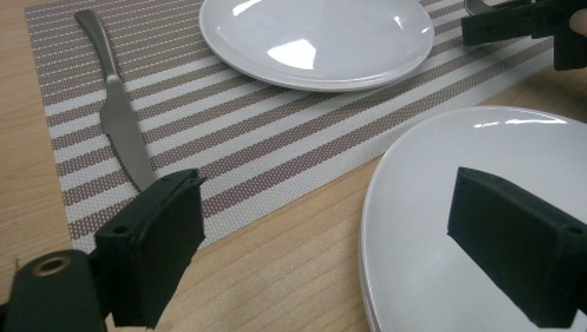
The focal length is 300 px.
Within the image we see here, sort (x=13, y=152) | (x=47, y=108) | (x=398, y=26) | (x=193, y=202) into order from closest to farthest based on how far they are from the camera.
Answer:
(x=193, y=202) < (x=13, y=152) < (x=47, y=108) < (x=398, y=26)

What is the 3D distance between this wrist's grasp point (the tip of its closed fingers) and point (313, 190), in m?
0.065

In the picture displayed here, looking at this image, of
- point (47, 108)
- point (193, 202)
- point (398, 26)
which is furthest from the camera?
point (398, 26)

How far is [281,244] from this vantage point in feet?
0.519

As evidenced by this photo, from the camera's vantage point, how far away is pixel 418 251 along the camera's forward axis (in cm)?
15.0

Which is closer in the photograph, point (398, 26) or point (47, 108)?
point (47, 108)

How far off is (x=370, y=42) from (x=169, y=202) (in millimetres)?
243

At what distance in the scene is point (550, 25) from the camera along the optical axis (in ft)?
0.636

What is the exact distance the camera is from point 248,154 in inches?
7.50

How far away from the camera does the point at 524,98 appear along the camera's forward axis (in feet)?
0.773

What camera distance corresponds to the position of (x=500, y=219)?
0.077 metres

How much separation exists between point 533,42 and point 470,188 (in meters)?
0.292

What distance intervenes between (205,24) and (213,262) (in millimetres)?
191

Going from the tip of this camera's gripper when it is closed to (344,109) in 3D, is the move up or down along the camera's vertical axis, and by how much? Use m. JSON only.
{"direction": "up", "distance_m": 0.048}

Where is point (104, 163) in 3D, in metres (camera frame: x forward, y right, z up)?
(0.181, -0.115, 0.001)

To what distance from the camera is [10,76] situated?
223mm

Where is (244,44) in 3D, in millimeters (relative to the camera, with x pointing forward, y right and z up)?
(248, -42, 100)

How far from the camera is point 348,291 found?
5.75 inches

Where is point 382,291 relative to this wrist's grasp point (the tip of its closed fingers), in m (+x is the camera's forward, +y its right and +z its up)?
(0.013, 0.028, -0.046)

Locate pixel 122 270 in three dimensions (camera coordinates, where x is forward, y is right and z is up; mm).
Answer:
(61, -35, -22)

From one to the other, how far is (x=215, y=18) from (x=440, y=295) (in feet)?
0.848

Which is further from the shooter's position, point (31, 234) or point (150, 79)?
point (150, 79)

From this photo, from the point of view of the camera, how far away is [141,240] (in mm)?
62

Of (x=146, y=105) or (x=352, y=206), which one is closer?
(x=352, y=206)

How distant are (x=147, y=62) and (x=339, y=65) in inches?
6.06

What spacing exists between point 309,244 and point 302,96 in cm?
11.4

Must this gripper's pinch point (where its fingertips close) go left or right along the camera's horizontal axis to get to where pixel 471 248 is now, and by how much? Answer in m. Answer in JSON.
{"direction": "right", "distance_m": 0.042}
